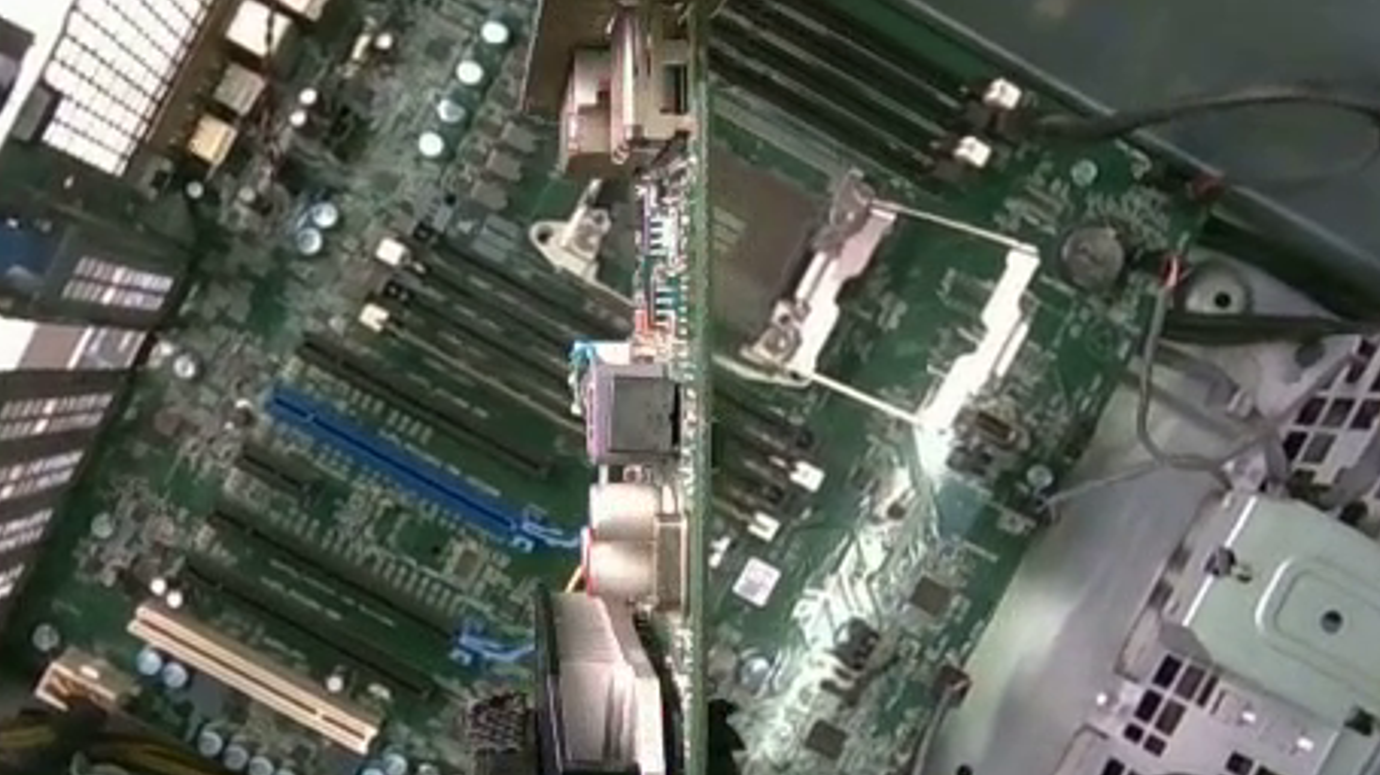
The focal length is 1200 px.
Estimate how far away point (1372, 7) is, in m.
0.258
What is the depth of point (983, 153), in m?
0.372
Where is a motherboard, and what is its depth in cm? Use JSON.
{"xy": [332, 506], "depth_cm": 39.0}
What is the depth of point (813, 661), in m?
0.394
